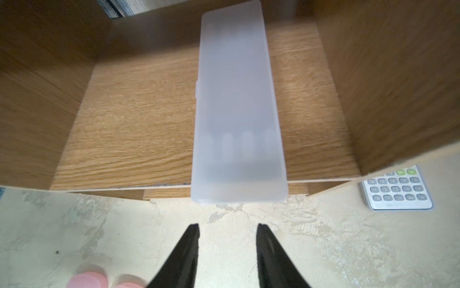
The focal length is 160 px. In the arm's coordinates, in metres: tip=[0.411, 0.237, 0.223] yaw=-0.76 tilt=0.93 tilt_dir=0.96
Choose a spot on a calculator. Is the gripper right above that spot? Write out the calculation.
Calculator: pixel (396, 190)
Spot straight below the gripper: (251, 230)
Gap right in the picture ≈ 0.224 m
Gap up in the picture ≈ 0.054 m
Picture right, in the arm's axes = (cos(yaw), sin(yaw)) = (cos(-0.76), sin(-0.76)) = (0.725, -0.689)
Picture up, in the arm's axes = (-sin(yaw), cos(yaw)) = (0.689, 0.725)
Move = gap right · picture right + gap up · picture up = 0.224 · (0.725, -0.689) + 0.054 · (0.689, 0.725) = (0.200, -0.115) m
New position = tip + move = (0.411, 0.237) + (0.200, -0.115) = (0.611, 0.122) m
Distance to move = √(0.200² + (-0.115)²) = 0.231 m
Lined up (within 0.02 m)? 0.231 ≥ 0.02, so no
